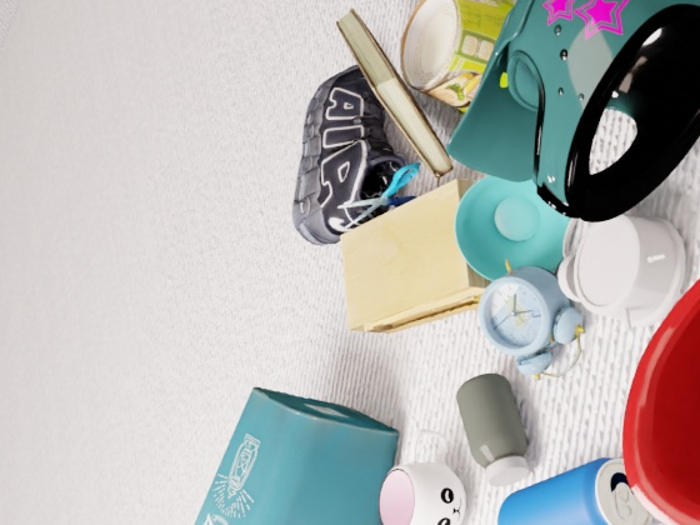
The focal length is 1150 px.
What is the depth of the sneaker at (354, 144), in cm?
145.2
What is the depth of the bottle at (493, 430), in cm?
118.4
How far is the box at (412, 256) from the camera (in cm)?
131.8
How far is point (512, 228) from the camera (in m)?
1.18
